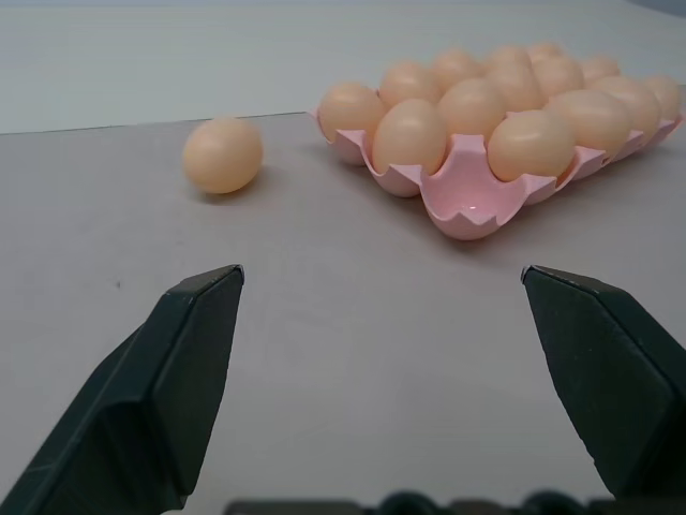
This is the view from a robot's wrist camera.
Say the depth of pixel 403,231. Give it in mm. ~220 mm
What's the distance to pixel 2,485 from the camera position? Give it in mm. ~118 mm
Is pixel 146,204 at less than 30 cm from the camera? Yes
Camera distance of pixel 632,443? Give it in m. ~0.065 m
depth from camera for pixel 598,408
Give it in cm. ~7.4 cm
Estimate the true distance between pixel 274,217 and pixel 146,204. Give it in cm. ~7.1 cm
